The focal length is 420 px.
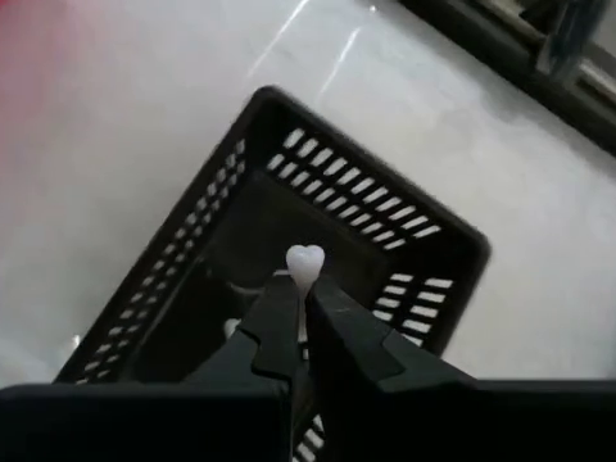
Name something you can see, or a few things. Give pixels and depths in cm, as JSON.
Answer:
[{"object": "small white bone", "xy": [304, 265], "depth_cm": 10.5}]

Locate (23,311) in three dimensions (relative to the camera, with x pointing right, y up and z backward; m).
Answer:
(-0.122, -0.035, -0.169)

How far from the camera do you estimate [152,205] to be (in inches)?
7.44

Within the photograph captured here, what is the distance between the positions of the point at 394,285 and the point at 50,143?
17.2cm

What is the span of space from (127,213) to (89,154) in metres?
0.033

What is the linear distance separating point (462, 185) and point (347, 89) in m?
0.082

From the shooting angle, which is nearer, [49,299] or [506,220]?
[49,299]

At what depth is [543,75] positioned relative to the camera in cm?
23.5

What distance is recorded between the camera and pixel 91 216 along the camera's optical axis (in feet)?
0.593

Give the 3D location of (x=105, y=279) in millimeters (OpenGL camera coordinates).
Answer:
(-91, -22, -180)

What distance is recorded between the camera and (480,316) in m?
0.230

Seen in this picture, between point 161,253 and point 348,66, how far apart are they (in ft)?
0.487

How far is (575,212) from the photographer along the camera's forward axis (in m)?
0.255

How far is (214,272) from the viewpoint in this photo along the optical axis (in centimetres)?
18.9

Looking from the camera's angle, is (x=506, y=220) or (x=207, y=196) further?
(x=506, y=220)

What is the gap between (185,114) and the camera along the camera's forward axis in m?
0.198

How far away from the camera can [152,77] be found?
0.642 feet

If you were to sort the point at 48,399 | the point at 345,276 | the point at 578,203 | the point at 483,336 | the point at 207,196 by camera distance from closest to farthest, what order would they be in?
the point at 48,399, the point at 207,196, the point at 345,276, the point at 483,336, the point at 578,203
